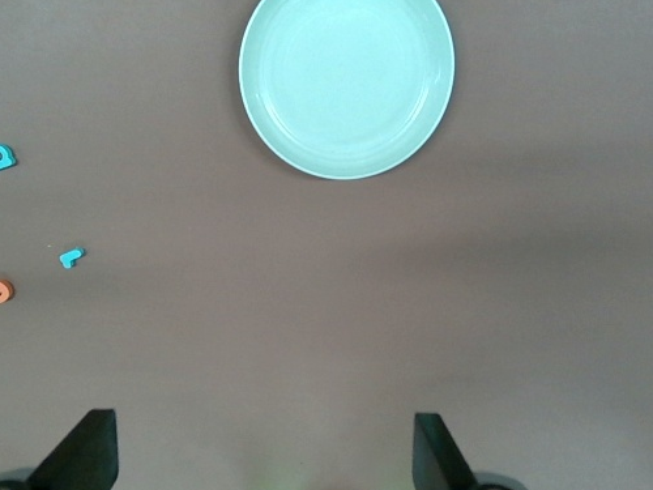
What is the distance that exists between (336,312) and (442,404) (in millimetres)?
183

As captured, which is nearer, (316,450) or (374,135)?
(374,135)

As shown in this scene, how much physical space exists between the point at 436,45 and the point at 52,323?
512 mm

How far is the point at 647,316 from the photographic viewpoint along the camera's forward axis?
59.4 centimetres

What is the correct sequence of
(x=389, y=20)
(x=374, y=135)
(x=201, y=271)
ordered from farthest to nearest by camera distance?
1. (x=201, y=271)
2. (x=374, y=135)
3. (x=389, y=20)

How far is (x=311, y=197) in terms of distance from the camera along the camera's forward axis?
529 mm

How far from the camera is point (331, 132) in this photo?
0.502m

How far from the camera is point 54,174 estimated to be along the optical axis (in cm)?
51.0

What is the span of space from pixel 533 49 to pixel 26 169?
0.520 meters

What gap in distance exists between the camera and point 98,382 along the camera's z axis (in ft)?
1.974

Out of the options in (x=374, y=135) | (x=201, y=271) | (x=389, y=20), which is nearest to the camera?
(x=389, y=20)

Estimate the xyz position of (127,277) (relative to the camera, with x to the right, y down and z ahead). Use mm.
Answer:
(-222, 36, 554)

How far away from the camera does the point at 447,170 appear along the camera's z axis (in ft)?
1.721

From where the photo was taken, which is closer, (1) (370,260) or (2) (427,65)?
(2) (427,65)

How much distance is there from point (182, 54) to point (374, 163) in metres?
0.213

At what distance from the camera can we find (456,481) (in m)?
0.116

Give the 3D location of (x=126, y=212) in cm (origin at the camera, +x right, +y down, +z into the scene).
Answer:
(-21.3, -3.5, 52.7)

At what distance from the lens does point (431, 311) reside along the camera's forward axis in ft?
1.909

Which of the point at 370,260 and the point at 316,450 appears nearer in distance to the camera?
the point at 370,260

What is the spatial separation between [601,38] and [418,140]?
0.196 m

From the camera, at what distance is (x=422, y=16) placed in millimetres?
459

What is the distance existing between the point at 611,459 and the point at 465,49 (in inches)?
21.73

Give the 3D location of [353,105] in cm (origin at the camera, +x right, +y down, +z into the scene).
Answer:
(2.6, -13.7, 49.4)
